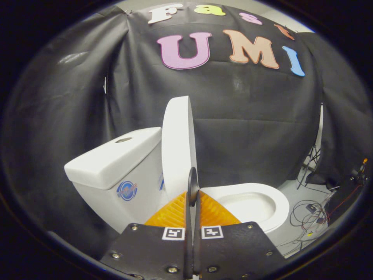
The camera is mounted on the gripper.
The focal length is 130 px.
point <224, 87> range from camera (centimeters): 62.4
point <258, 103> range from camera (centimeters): 62.0
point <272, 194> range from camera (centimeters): 36.8
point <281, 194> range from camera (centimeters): 34.6
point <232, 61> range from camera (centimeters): 55.7
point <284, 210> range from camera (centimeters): 27.5
